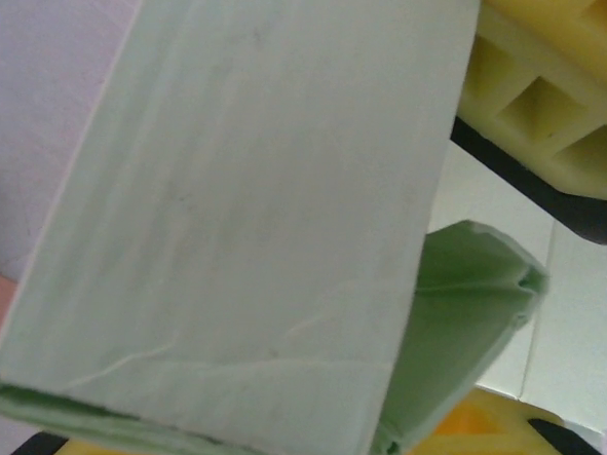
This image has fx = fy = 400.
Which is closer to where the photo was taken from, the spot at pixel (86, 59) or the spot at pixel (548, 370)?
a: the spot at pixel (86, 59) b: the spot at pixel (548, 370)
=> a
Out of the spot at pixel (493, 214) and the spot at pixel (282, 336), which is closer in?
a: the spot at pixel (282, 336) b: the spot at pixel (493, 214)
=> a
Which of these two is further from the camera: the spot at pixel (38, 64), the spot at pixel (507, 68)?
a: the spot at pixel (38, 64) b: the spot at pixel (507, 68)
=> a
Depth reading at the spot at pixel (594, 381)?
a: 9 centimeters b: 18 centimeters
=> b
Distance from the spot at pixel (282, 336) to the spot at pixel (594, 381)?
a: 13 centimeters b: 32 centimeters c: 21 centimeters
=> c
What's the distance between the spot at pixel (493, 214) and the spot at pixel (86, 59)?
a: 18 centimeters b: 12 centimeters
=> a
